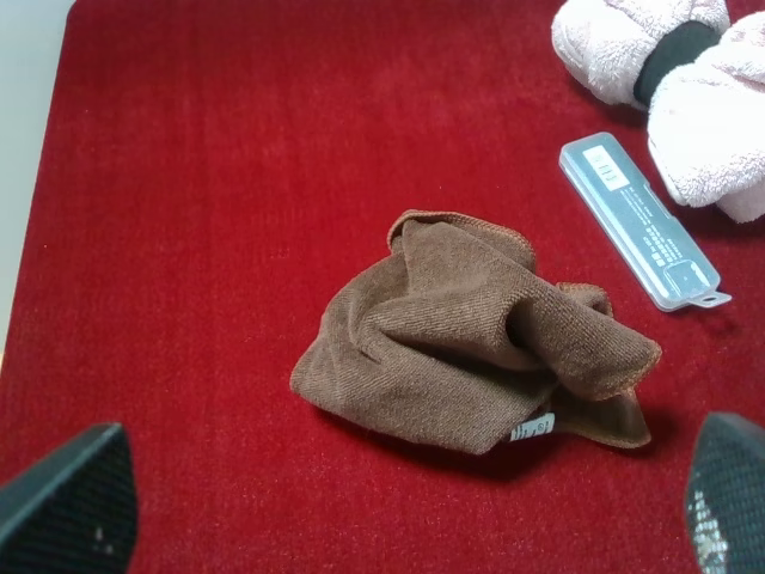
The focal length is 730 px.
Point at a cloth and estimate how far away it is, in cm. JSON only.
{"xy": [472, 347], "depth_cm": 31.0}
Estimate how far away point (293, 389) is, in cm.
36.3
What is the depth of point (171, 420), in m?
0.39
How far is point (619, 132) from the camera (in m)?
0.47
